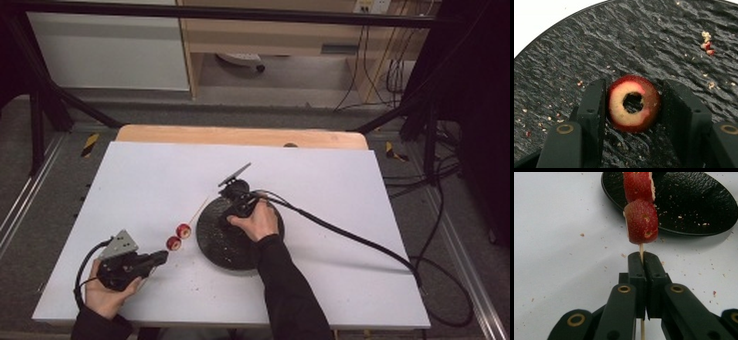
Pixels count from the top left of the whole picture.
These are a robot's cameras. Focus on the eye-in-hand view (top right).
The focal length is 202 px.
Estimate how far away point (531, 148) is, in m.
0.119
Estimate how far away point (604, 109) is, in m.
0.088
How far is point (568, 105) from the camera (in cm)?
12.0
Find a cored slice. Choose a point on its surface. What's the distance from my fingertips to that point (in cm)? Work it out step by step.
Where the fingertips would meet: pixel (632, 92), depth ≈ 11.2 cm
Cored slice: pixel (634, 103), depth ≈ 10.1 cm
Forward = object depth − fingertip depth = 10.1 − 11.2 = -1.1 cm
Right of the fingertips ≈ 0.0 cm
Down from the fingertips ≈ 0.5 cm
Distance = √(forward² + right² + down²) = √((-1.1)² + 0.0² + 0.5²) = 1.2 cm
